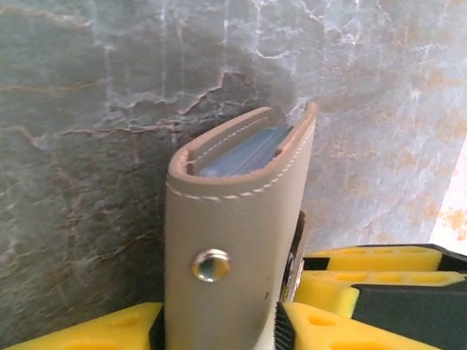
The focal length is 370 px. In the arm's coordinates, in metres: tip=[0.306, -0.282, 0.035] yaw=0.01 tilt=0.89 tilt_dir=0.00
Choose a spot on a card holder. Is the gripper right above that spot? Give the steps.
Card holder: at (231, 239)
Going straight down, the gripper lands at: (222, 318)
Offset right in the picture ≈ -0.009 m (measured in the arm's xy plane; from this camera angle, the point appears right of the landing spot)
Offset up in the picture ≈ 0.033 m
Picture right, in the arm's axes = (cos(yaw), sin(yaw)) = (cos(0.01), sin(0.01)) = (1.000, 0.010)
Picture up, in the arm's axes = (-sin(yaw), cos(yaw)) = (-0.010, 1.000)
Move = offset right × picture right + offset up × picture up = -0.009 × (1.000, 0.010) + 0.033 × (-0.010, 1.000) = (-0.009, 0.033) m
Goal = tip + move = (0.306, -0.282) + (-0.009, 0.033) = (0.297, -0.249) m
Distance to move = √((-0.009)² + 0.033²) = 0.034 m
Lined up (within 0.02 m)? 0.034 ≥ 0.02, so no
